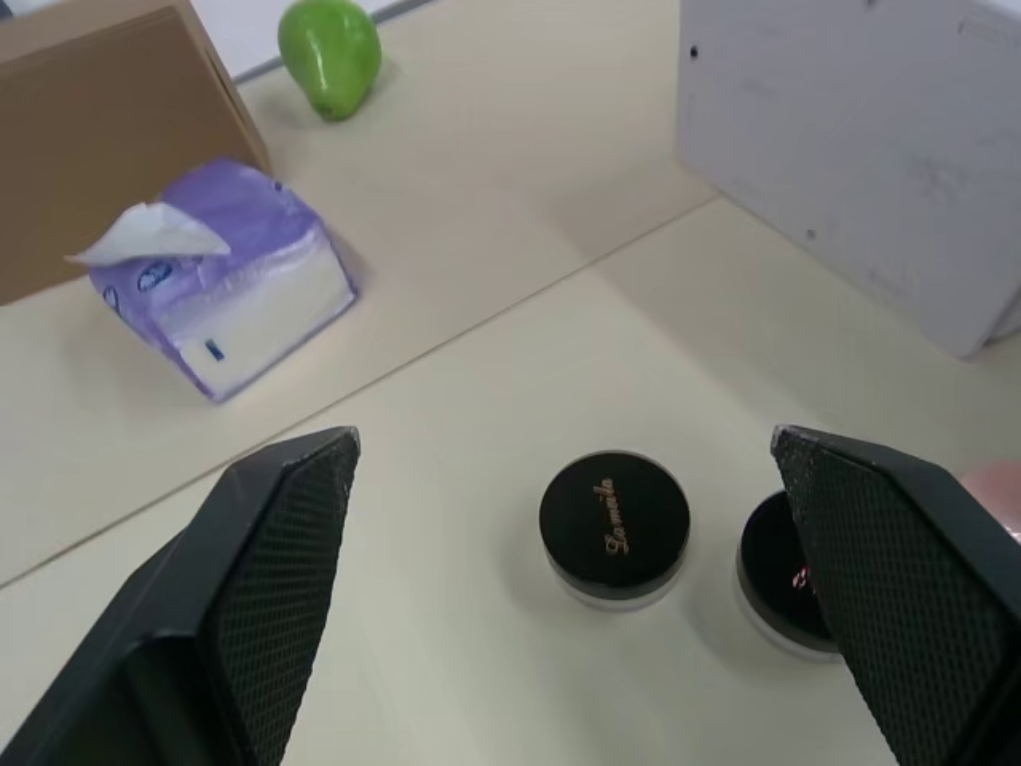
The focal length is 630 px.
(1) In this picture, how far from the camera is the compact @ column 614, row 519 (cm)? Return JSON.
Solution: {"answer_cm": 21.5}
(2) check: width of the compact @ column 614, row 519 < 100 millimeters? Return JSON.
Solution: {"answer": true}
